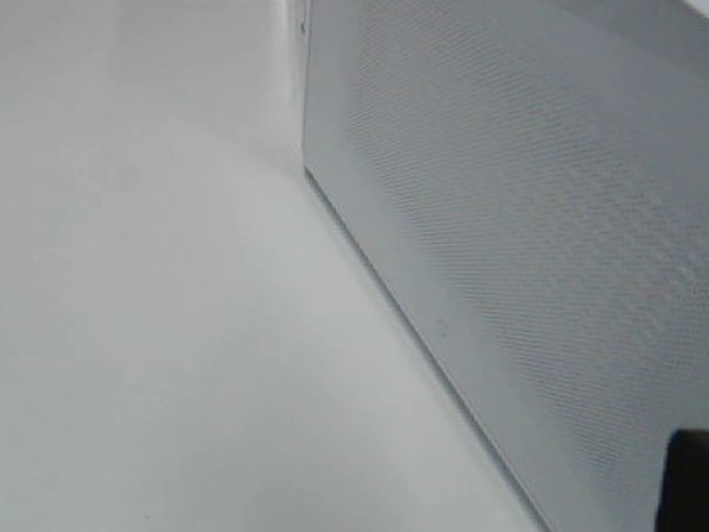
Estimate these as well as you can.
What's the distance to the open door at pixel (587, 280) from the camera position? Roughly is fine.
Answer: ~26cm
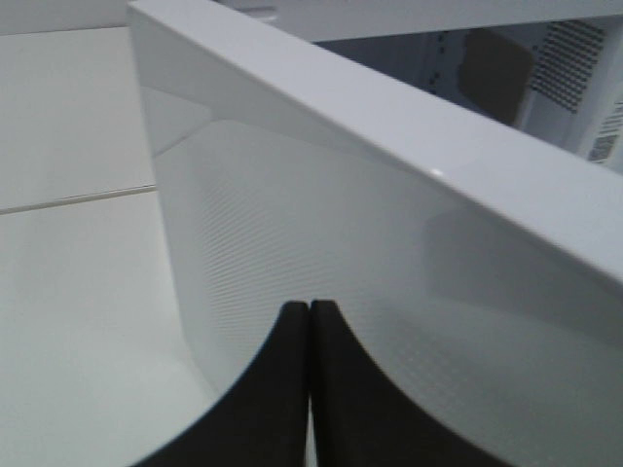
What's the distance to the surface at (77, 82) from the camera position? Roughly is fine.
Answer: ~52cm
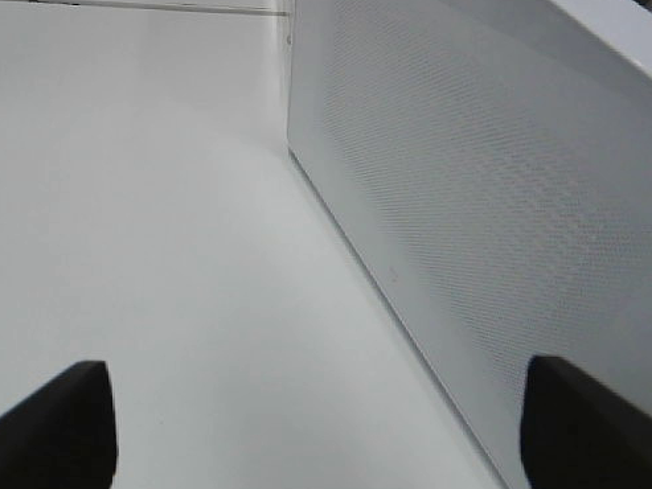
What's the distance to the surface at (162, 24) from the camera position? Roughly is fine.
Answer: ~64cm
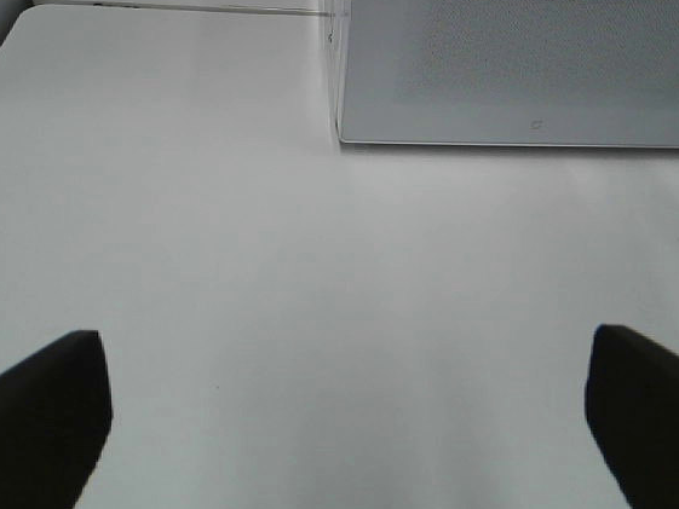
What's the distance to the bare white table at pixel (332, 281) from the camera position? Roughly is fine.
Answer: ~38cm
